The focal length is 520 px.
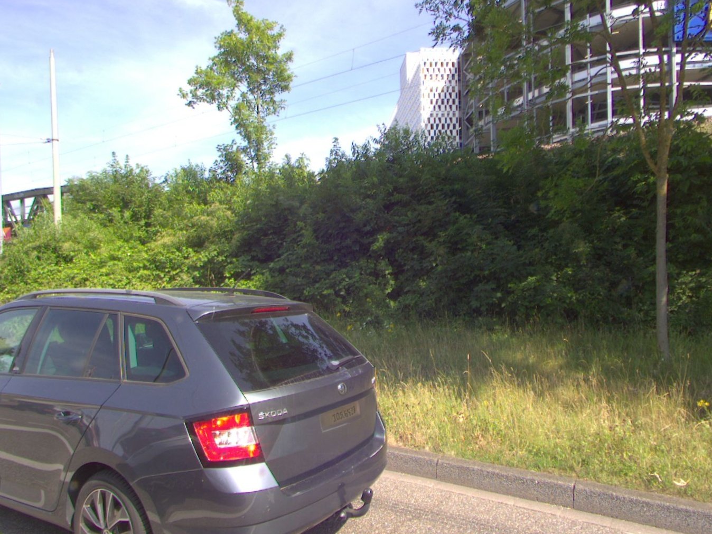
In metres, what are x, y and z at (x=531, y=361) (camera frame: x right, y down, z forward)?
(2.55, 1.33, 7.62)

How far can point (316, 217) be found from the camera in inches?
481

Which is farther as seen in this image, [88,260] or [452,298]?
[88,260]

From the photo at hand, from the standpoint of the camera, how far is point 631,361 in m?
7.53

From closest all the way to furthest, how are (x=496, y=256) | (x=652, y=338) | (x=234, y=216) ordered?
(x=652, y=338), (x=496, y=256), (x=234, y=216)

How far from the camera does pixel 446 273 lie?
34.0 ft

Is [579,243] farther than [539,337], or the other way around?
[579,243]

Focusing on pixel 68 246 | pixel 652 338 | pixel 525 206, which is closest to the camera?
pixel 652 338

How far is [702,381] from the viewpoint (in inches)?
257

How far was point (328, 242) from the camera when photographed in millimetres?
12017

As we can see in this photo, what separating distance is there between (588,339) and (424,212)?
4.62 metres

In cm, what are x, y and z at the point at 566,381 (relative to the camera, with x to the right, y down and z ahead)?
(272, 143, 675)

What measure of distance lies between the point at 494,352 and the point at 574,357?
1.41m

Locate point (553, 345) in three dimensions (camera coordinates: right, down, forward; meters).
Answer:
(3.31, 1.26, 8.77)

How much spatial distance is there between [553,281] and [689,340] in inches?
116

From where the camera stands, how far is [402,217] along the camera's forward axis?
12665 mm

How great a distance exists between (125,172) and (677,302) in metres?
21.7

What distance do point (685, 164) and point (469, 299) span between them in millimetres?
5653

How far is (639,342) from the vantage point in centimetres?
849

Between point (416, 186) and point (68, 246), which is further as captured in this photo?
point (68, 246)

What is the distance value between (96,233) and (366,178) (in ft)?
30.3

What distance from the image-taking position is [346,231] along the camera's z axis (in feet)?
37.2

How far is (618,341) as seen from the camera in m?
8.91
